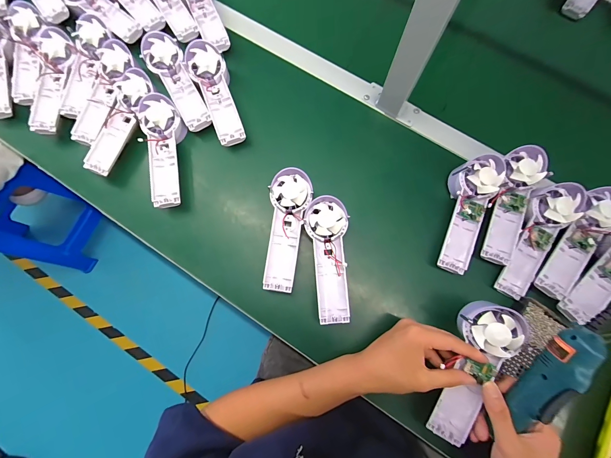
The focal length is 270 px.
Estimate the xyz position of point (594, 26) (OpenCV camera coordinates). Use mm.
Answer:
(646, -453, 609)

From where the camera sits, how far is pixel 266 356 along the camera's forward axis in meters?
0.570

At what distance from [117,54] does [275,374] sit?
62.7cm

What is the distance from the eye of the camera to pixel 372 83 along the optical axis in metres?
0.480

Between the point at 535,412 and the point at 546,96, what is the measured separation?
0.515 metres

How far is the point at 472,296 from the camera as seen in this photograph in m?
0.393

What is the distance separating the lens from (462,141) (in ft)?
1.530

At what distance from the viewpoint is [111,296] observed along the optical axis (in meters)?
1.103

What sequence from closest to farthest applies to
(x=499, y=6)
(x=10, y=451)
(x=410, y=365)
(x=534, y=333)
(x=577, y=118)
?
(x=410, y=365) < (x=534, y=333) < (x=577, y=118) < (x=499, y=6) < (x=10, y=451)

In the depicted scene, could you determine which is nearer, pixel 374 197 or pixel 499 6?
pixel 374 197

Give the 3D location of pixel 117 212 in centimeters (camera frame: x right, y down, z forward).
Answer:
(-30.4, -2.7, 44.1)

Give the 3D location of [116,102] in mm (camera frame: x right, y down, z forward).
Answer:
(-309, -206, 446)

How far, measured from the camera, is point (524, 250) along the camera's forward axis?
0.399 m

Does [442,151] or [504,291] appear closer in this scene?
[504,291]

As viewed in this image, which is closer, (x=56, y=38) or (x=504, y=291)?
(x=504, y=291)

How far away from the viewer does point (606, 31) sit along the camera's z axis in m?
0.576

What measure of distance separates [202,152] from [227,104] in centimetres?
9.1

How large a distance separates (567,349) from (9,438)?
1.674m

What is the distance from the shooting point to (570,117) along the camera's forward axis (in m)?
0.451

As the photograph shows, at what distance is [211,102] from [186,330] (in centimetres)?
92.2

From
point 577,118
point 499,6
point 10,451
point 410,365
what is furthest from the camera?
point 10,451

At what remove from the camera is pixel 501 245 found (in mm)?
399

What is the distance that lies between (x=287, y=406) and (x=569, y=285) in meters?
0.416
